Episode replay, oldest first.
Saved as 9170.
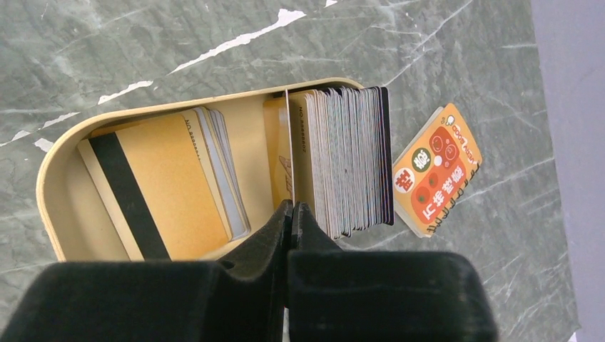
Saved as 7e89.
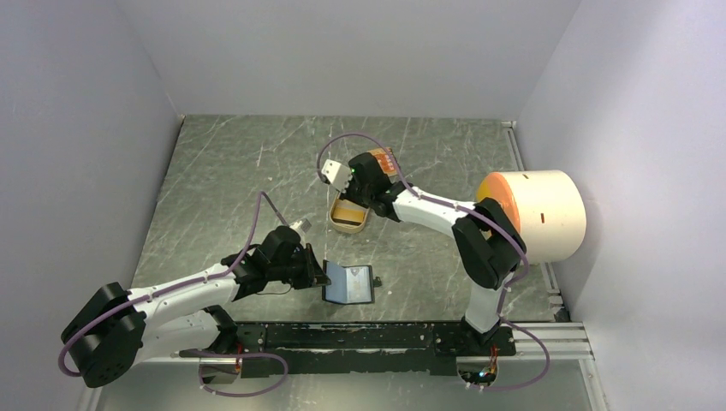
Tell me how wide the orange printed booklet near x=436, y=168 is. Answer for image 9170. 11.0 centimeters.
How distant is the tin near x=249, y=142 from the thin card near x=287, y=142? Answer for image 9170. 3.5 centimeters.
